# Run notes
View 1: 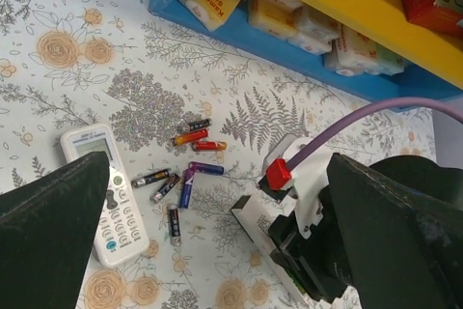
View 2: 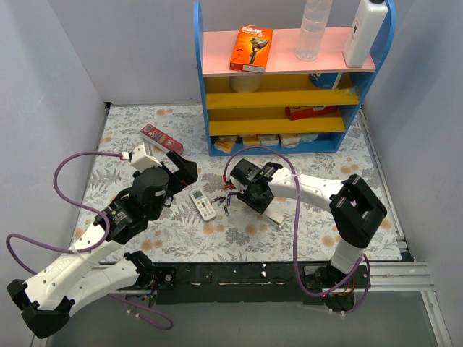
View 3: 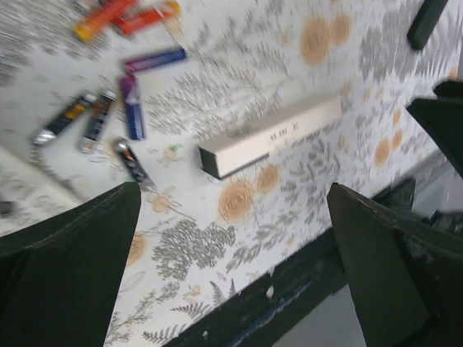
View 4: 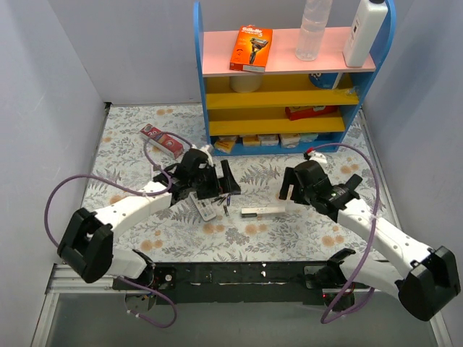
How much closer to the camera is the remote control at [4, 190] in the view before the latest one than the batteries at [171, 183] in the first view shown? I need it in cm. 23.6 cm
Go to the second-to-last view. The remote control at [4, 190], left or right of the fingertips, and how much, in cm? left by 12.1 cm
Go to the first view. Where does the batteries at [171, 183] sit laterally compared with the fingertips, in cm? left by 5.4 cm
